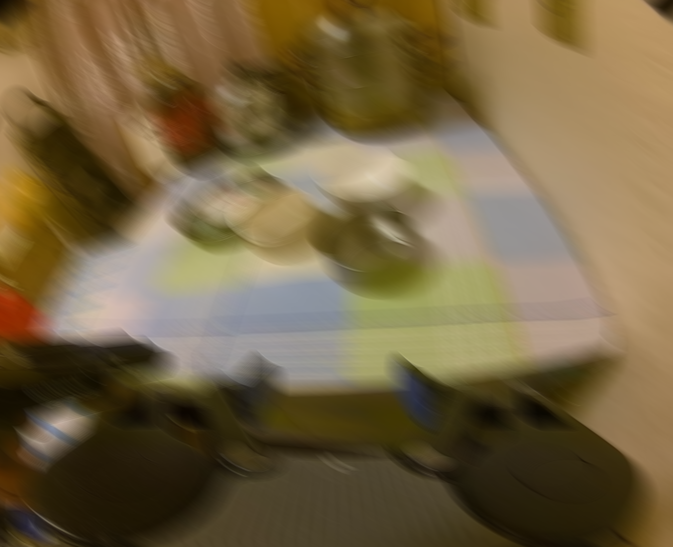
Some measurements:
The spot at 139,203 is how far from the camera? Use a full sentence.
The scene depth at the spot at 139,203 is 85.3 in.
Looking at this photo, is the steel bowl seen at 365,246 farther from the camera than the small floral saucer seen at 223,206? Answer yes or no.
no
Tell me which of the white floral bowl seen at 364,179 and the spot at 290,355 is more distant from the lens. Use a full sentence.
Between the white floral bowl seen at 364,179 and the spot at 290,355, the greater distance from the camera belongs to the white floral bowl seen at 364,179.
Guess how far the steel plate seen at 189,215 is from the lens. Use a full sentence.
The scene depth at the steel plate seen at 189,215 is 23.1 in.
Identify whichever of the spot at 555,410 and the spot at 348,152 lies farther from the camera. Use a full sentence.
Comparing the spot at 555,410 with the spot at 348,152, the object at greater depth is the spot at 348,152.
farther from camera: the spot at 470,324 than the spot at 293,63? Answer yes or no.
no
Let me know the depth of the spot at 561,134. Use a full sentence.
The camera is separated from the spot at 561,134 by 11.5 in.
